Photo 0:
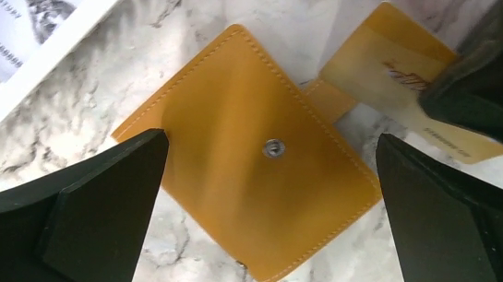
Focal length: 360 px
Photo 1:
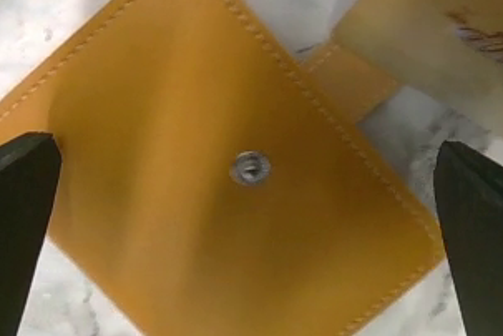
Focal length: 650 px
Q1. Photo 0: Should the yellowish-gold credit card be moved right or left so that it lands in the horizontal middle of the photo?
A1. left

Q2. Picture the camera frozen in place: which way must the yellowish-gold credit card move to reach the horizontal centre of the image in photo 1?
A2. left

